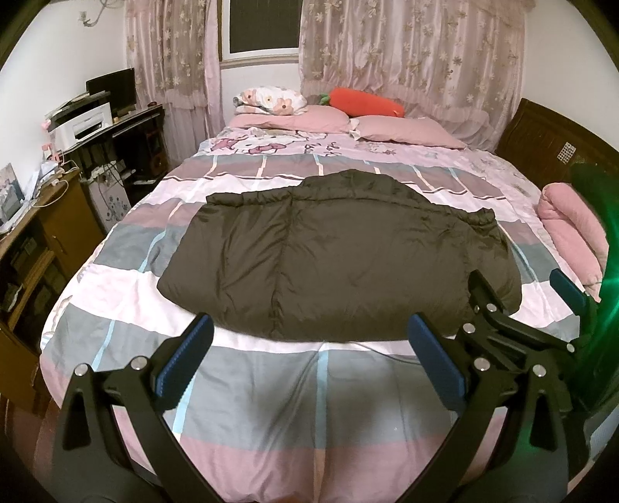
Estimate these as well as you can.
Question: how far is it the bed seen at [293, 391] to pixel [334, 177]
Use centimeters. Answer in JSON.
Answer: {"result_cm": 35.6}

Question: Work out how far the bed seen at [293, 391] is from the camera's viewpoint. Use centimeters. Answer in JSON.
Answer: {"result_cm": 28.4}

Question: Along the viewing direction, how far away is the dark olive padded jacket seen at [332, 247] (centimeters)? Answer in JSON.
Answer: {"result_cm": 31.7}

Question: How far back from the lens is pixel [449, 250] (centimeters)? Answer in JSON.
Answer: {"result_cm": 32.4}

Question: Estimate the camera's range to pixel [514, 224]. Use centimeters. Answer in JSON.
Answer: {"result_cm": 60.2}

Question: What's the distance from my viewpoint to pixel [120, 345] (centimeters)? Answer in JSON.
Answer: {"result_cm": 28.7}

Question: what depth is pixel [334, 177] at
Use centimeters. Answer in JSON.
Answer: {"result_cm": 41.5}

